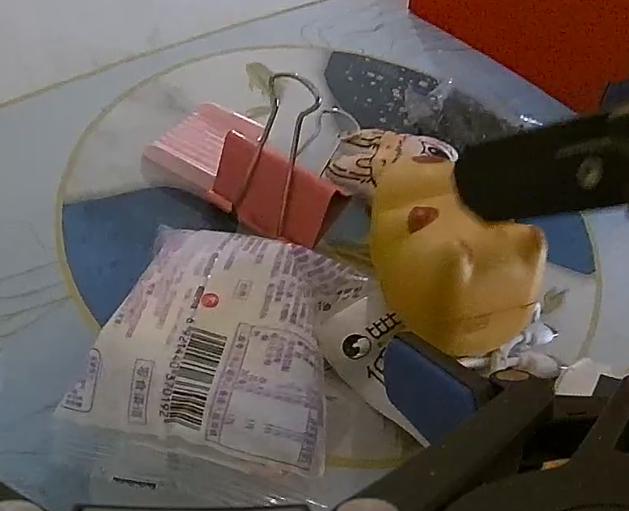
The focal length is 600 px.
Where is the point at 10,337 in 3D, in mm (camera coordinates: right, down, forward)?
(-105, 31, 191)

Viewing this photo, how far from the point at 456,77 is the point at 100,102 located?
8.33 inches

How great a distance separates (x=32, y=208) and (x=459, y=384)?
19.3cm

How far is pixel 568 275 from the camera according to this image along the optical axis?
0.26m

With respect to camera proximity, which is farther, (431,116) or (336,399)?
(431,116)

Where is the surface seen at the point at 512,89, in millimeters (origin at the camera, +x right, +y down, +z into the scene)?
(129, -100, 359)

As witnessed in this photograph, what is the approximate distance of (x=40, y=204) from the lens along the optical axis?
23.4cm

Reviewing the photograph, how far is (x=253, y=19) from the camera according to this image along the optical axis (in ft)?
1.19

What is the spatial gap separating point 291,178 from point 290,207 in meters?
0.01

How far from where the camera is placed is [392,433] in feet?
0.64

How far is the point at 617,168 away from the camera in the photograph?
0.352 ft

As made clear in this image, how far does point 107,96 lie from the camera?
0.29 meters

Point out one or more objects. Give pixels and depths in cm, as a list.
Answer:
- pink binder clip [270, 189]: 23.1 cm

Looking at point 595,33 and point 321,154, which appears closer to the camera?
point 321,154

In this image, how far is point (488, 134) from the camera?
28.1cm

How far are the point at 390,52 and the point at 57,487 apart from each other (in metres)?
0.31

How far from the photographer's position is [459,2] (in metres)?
0.38

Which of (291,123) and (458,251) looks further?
(291,123)
